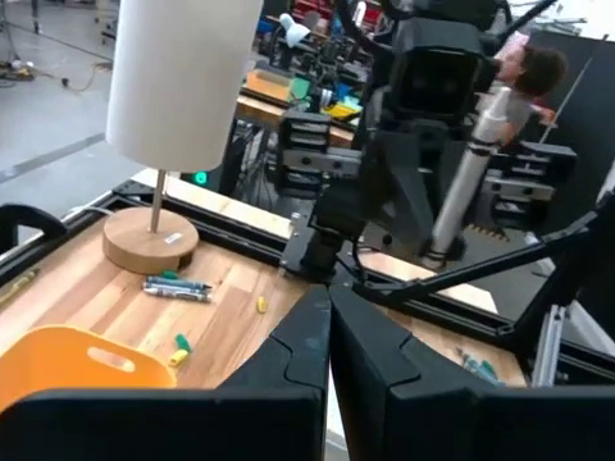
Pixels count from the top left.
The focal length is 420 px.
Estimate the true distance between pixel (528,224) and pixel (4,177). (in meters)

Best guess: 2.672 m.

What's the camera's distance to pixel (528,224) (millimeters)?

It's roughly 281 mm from the lens.

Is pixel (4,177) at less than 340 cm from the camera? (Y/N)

Y

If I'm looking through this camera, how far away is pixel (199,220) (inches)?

That's 29.3 in.

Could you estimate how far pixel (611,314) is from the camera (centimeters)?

Roughly 243.0 cm from the viewpoint.

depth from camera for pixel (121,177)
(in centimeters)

It's roughly 259.8 cm from the lens.

